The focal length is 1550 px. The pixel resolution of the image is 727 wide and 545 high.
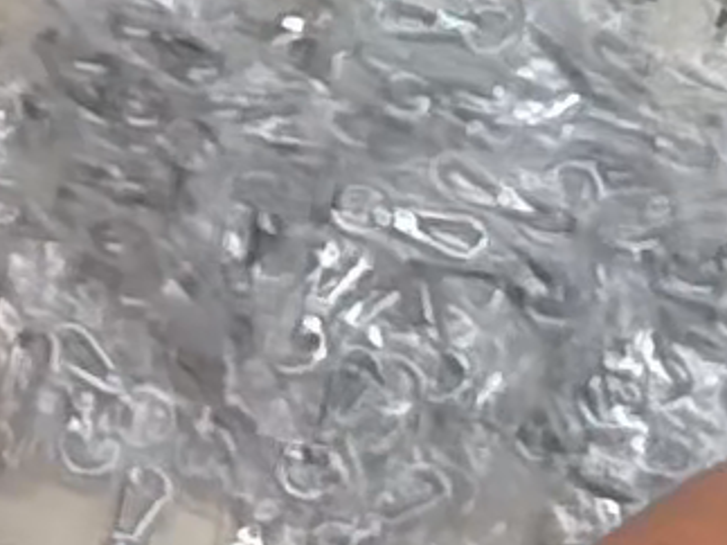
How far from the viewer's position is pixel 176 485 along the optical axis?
546 mm

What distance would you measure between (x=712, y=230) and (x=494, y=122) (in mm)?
92

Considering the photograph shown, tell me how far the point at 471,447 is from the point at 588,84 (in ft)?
0.539

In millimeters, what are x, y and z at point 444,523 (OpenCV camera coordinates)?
(29, 89, 545)

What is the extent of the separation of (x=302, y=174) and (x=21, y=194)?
0.116m

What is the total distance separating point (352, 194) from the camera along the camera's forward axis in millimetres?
566

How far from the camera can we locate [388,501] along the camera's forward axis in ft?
1.775

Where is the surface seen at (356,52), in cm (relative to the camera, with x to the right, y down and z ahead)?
(-0.3, -8.8, 62.7)

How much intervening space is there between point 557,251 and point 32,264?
0.193 meters

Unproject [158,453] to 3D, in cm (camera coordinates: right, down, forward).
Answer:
(-7.3, 6.5, 54.9)

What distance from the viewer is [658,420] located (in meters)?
0.550

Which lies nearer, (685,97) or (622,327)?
(622,327)

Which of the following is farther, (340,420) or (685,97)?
(685,97)

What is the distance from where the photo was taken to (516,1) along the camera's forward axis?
634 millimetres

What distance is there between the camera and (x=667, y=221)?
595mm

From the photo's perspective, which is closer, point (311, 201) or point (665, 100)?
point (311, 201)

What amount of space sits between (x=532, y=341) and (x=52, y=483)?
18.1 centimetres

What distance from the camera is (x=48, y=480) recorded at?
54.2 cm

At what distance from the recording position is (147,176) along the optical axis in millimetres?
581

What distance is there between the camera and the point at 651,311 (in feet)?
1.857

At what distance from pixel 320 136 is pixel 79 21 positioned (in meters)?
0.119
